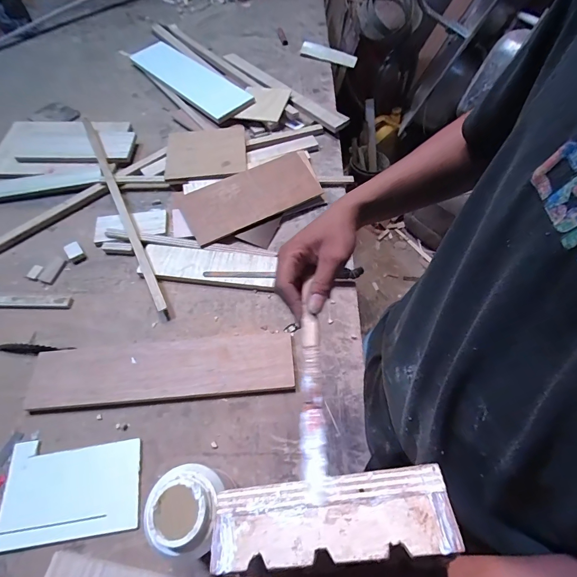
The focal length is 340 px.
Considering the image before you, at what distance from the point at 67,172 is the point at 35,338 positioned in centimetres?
46.7

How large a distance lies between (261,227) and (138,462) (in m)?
0.509

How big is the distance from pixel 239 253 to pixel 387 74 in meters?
1.448

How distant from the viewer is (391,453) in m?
0.384

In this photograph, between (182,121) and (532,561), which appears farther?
(182,121)

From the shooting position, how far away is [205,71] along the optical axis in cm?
117.7

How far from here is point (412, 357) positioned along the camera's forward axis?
0.342 metres

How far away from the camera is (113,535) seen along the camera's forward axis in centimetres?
49.0

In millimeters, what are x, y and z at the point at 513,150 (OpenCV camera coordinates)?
(159, -97, 238)

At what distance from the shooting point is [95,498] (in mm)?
513

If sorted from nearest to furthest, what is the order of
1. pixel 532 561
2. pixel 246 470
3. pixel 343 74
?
pixel 532 561
pixel 246 470
pixel 343 74

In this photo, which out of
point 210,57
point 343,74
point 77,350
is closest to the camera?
point 77,350

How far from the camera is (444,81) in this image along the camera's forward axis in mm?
1513

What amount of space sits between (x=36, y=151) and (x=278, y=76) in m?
0.762

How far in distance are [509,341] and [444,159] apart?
0.813ft

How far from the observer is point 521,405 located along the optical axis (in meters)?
0.220

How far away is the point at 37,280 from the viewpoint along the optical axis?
0.724 meters

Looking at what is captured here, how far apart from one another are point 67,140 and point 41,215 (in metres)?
0.261

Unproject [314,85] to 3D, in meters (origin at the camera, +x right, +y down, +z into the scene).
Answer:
(0.085, -0.658, 1.095)

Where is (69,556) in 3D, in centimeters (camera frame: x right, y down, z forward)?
(-30.3, 37.1, 46.6)

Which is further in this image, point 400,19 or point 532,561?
point 400,19

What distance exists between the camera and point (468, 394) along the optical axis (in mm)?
263
